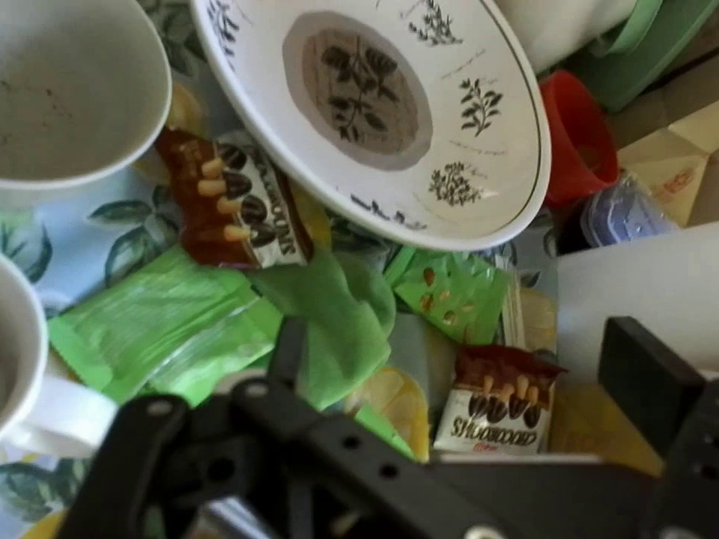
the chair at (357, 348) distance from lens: Not in view.
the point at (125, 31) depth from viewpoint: 298mm.
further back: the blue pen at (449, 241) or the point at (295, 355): Blue pen not found.
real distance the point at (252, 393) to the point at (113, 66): 274mm.
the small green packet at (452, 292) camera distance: 414mm.
